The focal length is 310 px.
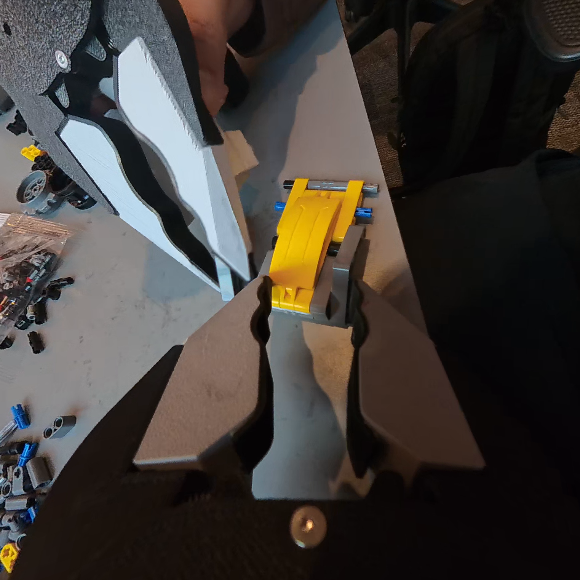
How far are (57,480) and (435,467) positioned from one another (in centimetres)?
7.5

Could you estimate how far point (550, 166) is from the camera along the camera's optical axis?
0.23 meters

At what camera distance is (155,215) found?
158mm

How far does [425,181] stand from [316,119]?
0.59 meters

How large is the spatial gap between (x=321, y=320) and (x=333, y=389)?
0.03 m

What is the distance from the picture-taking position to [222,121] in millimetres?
232

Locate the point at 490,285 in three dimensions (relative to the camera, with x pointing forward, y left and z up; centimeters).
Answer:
(21.1, -14.4, 0.3)

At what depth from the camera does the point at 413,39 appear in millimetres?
1061

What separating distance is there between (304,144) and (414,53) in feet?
1.83

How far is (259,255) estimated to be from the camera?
184 millimetres

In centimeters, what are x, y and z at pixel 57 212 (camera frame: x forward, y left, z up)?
(26.2, 18.2, 5.9)

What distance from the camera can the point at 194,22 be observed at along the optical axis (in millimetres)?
152

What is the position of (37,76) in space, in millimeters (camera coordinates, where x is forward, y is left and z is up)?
(142, 103, 87)

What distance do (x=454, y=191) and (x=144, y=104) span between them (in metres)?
0.23

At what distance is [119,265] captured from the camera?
0.22 metres

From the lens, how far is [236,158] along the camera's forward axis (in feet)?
0.57

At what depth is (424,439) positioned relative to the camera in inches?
2.47

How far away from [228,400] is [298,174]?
6.05 inches
